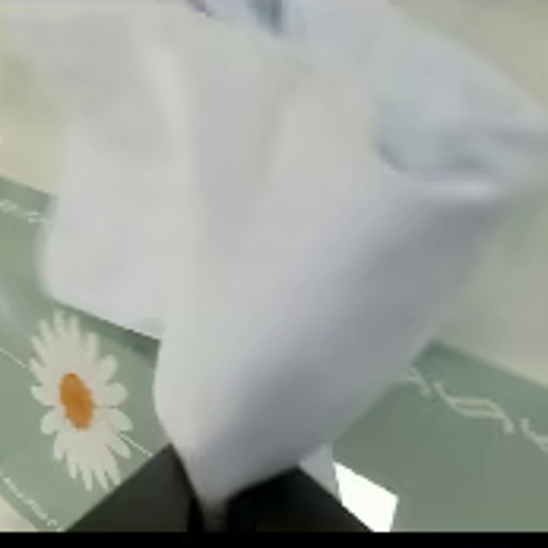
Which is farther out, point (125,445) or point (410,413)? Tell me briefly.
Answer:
Point (125,445), I'd say.
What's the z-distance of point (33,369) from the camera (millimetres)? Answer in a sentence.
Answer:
It's roughly 531 mm from the lens.
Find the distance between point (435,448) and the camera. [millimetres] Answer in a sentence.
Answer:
I'd estimate 304 mm.
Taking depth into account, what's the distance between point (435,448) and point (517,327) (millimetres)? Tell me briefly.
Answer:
Looks like 67 mm.
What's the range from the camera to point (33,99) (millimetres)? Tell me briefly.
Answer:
About 455 mm.
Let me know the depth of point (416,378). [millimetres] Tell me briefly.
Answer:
306 mm or so.
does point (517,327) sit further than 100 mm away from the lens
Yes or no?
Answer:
Yes
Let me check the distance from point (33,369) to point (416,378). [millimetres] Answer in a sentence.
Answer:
I'd say 330 mm.
